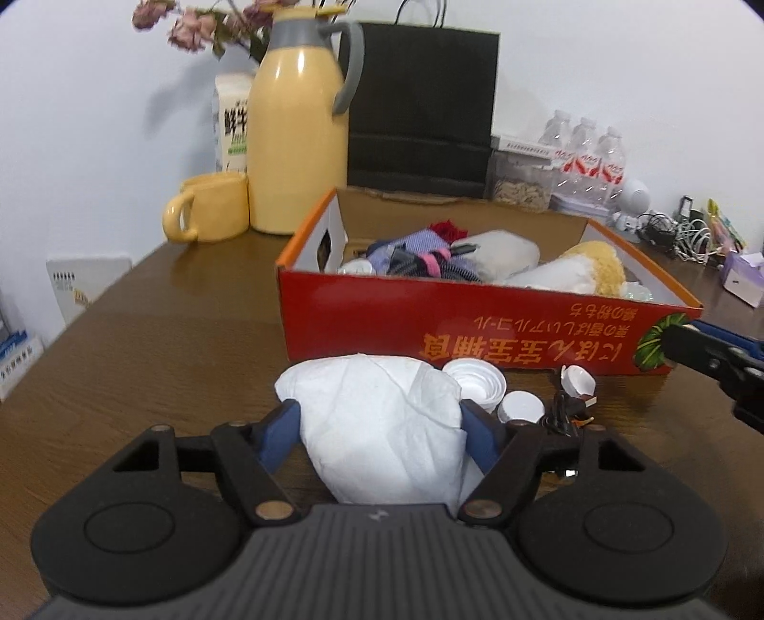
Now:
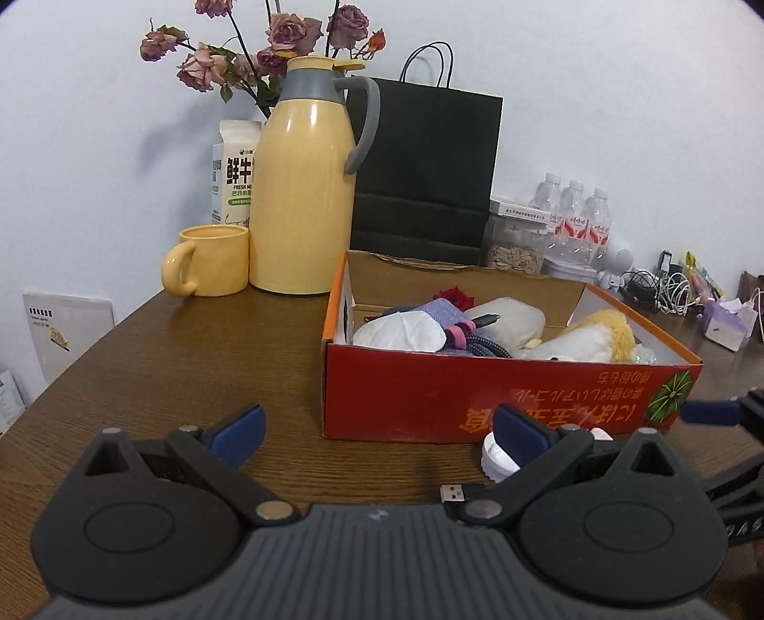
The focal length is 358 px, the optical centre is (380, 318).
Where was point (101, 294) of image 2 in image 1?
[121, 251]
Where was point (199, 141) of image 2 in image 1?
[203, 97]
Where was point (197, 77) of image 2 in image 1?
[187, 40]
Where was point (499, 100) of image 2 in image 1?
[496, 37]
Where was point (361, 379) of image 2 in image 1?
[314, 303]
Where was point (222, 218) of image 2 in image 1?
[223, 167]
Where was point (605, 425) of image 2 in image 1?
[586, 363]
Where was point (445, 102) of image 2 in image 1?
[441, 41]
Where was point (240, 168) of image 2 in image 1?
[237, 119]
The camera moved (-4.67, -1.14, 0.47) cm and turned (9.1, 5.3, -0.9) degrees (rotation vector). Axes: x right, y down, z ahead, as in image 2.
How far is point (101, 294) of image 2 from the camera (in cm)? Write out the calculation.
Same point in image 1: (121, 251)
Lens distortion: too large to triangulate
Depth ≈ 69.1 cm
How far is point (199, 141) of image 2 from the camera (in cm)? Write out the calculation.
Same point in image 1: (203, 97)
Lens distortion: too large to triangulate
Depth ≈ 58.2 cm
